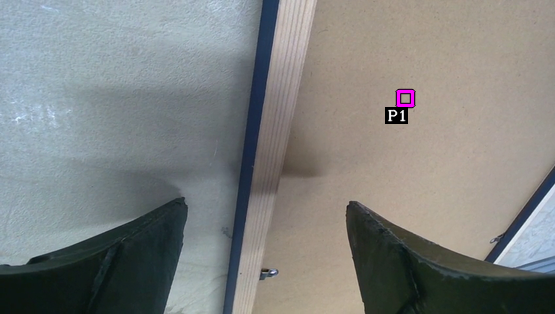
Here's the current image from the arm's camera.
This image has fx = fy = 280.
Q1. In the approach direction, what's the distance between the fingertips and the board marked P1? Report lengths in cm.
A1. 6.0 centimetres

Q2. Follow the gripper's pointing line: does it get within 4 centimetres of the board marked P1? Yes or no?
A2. no

